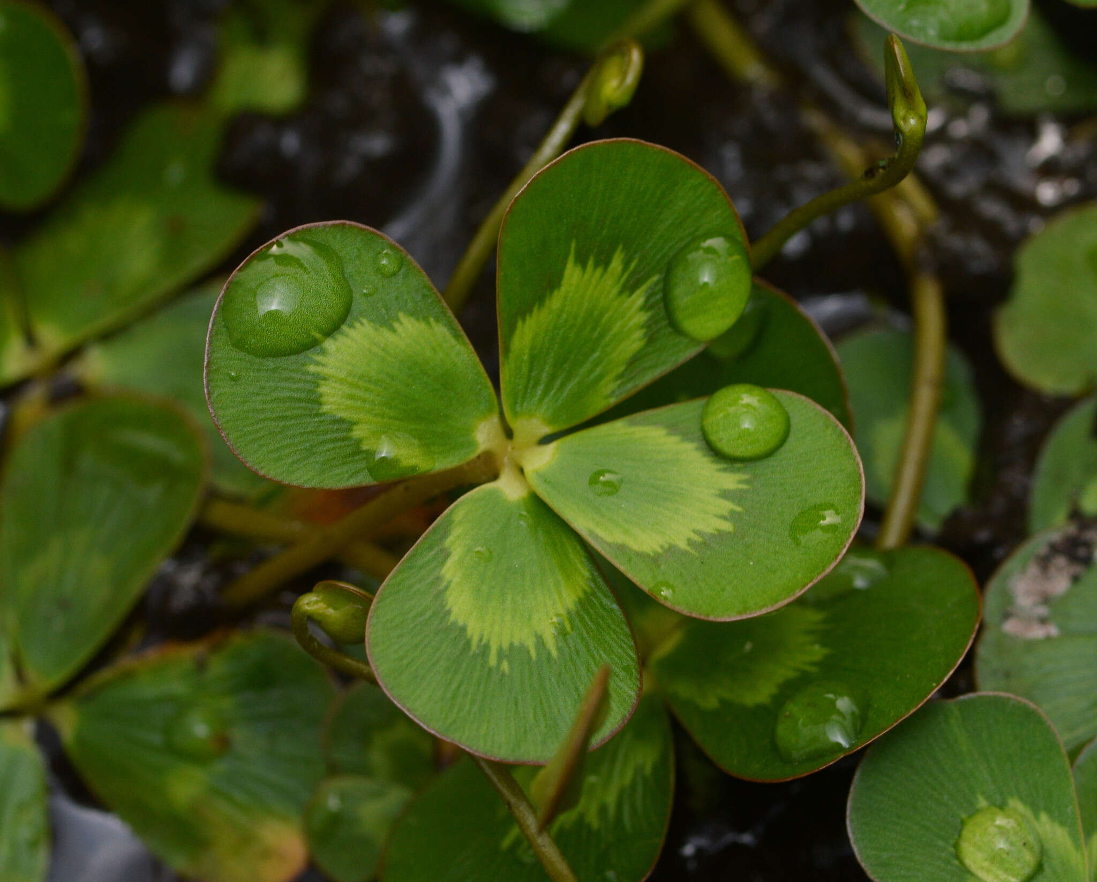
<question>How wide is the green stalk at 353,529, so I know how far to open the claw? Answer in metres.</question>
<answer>Probably around 0.002 metres.</answer>
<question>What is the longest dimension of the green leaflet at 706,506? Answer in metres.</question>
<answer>Approximately 0.024 metres.</answer>
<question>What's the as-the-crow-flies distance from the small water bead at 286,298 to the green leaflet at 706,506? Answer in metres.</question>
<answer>Straight line: 0.033 metres.</answer>
